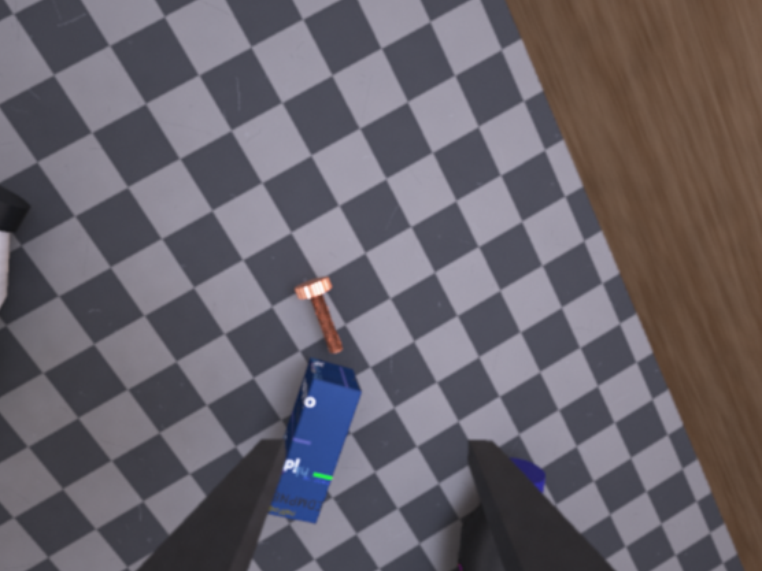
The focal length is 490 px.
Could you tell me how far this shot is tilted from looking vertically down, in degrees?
13°
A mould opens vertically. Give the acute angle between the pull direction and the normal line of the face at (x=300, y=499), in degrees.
0°
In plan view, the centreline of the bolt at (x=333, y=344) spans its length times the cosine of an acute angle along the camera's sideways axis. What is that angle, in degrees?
71°
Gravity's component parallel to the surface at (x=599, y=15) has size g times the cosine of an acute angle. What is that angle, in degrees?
0°
